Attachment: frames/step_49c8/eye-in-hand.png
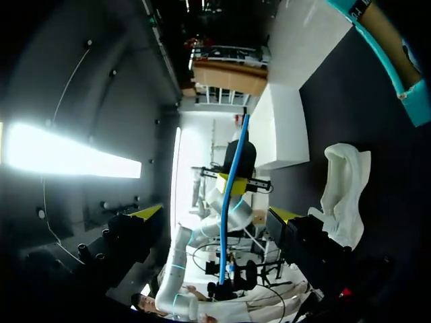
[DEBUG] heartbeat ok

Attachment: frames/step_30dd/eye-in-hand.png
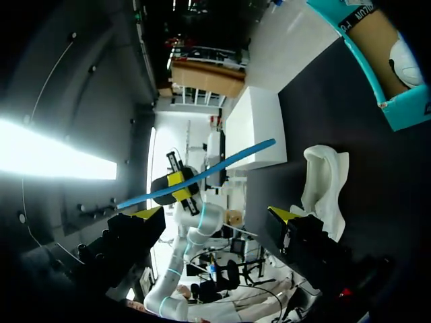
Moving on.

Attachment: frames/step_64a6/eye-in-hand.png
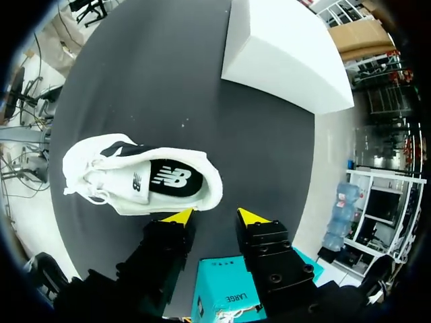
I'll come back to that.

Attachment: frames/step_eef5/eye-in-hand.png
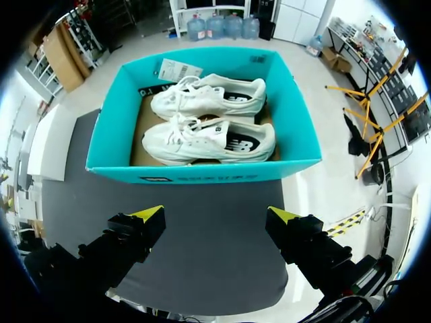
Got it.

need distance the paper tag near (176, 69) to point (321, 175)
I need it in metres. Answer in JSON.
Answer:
{"result_m": 1.38}
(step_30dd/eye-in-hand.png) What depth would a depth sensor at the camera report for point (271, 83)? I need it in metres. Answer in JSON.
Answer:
{"result_m": 1.86}
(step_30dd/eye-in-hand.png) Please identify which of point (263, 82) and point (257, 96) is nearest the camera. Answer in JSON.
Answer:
{"result": "point (257, 96)"}
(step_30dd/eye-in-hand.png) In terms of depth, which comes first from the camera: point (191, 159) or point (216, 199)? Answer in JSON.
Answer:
{"result": "point (216, 199)"}
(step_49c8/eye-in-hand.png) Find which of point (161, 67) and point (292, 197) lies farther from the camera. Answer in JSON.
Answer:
{"result": "point (161, 67)"}
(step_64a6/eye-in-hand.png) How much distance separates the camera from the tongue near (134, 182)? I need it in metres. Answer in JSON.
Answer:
{"result_m": 0.15}
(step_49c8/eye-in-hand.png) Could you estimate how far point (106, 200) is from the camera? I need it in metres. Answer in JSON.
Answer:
{"result_m": 2.31}
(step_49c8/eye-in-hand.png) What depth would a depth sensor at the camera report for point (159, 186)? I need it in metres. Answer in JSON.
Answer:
{"result_m": 4.83}
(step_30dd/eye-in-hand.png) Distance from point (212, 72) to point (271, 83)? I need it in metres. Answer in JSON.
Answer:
{"result_m": 1.57}
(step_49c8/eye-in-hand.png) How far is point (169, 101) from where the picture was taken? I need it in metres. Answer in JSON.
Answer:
{"result_m": 4.79}
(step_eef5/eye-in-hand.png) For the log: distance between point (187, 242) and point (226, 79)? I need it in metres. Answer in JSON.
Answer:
{"result_m": 0.38}
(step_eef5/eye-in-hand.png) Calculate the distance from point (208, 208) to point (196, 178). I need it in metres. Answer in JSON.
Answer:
{"result_m": 0.10}
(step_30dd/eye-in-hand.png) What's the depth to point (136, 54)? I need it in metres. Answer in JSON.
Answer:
{"result_m": 2.43}
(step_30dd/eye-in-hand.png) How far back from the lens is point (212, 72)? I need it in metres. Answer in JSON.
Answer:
{"result_m": 2.84}
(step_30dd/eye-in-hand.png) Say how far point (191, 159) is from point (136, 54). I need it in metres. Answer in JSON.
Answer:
{"result_m": 3.63}
